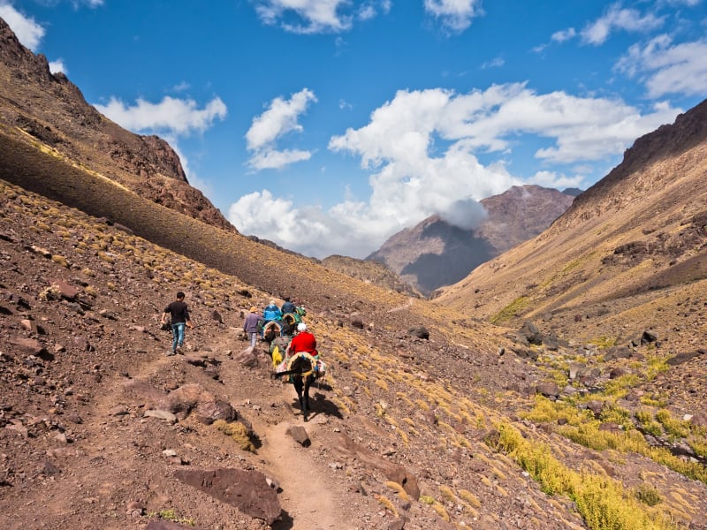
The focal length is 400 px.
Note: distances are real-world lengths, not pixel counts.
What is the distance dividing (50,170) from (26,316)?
37472 millimetres

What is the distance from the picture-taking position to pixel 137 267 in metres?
19.6

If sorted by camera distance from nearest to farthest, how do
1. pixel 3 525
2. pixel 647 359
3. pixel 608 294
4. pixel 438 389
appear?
pixel 3 525 < pixel 438 389 < pixel 647 359 < pixel 608 294

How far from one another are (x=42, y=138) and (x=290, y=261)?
3468 centimetres

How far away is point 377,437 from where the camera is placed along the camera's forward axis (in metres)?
11.9

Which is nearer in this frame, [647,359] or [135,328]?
[135,328]

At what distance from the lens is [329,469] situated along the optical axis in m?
8.84

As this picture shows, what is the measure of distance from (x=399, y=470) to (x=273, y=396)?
4209 millimetres

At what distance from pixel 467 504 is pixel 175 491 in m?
7.37

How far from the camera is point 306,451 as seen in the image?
937 centimetres

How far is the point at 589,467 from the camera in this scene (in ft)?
52.5

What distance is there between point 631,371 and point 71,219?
126 feet

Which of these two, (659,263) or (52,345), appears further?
(659,263)

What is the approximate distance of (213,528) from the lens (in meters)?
5.82

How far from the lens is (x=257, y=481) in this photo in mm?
6945

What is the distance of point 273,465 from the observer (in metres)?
8.52

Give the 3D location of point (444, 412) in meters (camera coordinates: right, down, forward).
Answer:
(3.96, 6.36, 17.41)

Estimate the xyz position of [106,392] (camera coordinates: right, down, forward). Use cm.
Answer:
(-537, 278, 875)

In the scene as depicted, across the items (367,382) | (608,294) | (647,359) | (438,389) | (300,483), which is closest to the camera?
(300,483)

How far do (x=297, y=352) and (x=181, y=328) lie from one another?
14.8 feet

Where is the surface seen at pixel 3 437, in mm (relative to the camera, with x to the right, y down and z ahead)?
(-5271, 2599, 6055)

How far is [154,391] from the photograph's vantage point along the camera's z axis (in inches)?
360
